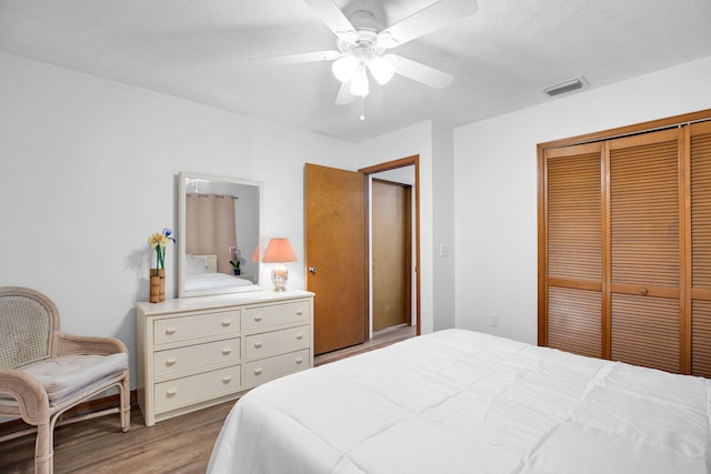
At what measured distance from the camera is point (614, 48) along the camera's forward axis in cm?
217

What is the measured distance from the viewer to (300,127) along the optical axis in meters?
3.63

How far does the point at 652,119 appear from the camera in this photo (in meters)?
2.49

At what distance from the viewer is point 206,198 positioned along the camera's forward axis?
3.03 metres

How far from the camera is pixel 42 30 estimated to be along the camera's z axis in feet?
6.49

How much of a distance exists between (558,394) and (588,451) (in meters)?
0.40

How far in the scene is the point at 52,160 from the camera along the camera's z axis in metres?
2.38

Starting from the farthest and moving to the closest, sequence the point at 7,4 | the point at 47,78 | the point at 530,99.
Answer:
the point at 530,99 → the point at 47,78 → the point at 7,4

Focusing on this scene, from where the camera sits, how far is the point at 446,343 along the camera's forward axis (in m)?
2.05

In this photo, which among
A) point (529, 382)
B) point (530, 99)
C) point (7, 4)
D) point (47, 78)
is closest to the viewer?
point (529, 382)

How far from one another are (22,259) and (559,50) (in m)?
3.77

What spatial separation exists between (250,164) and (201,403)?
211 cm

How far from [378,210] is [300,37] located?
293 centimetres

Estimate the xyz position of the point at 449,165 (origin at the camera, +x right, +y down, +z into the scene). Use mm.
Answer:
(1002, -759, 3645)

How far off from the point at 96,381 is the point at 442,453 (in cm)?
211

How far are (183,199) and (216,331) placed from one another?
3.76ft

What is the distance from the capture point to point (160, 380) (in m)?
2.34

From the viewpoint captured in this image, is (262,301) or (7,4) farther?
(262,301)

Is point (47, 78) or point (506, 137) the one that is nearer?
point (47, 78)

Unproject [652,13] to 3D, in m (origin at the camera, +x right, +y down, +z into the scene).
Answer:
(1.59, -1.20, 1.83)

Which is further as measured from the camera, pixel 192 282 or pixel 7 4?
pixel 192 282

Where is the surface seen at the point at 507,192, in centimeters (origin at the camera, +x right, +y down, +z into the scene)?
(146, -43, 328)

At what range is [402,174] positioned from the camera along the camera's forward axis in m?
5.00
